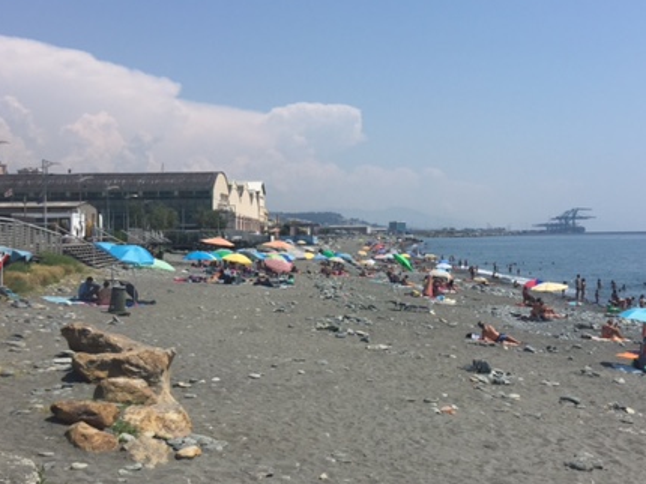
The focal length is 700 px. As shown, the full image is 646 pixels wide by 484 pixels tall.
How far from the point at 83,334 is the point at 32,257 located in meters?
19.3

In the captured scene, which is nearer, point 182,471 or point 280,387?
point 182,471

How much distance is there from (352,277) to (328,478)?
143ft

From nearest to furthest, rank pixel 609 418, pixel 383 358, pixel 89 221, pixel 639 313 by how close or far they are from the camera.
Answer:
pixel 609 418 < pixel 383 358 < pixel 639 313 < pixel 89 221

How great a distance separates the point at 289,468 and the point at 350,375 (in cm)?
653

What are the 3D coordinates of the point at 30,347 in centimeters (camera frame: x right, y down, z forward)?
(-592, 215, 1487)

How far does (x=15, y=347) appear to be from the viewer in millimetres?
14750

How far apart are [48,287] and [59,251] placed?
29.3 feet

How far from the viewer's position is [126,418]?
359 inches

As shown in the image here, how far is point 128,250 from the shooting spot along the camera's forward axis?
24813mm

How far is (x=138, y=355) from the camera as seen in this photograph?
1046 centimetres

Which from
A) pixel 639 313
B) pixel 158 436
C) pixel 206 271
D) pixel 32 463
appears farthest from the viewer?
pixel 206 271

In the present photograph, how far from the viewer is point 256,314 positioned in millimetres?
24848

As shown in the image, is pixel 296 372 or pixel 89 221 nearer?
pixel 296 372

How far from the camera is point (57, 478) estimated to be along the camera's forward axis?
750 centimetres

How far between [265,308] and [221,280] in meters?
11.1

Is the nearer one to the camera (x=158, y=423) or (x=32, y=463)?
(x=32, y=463)

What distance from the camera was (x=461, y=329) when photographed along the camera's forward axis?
26149 millimetres

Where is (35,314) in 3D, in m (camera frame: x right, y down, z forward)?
(-7.64, 1.94, 19.45)

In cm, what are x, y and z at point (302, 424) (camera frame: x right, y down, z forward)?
(-30, 284, 1107)

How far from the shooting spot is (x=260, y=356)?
16.6m

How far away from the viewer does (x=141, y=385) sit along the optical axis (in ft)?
32.4

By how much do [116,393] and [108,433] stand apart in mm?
1120
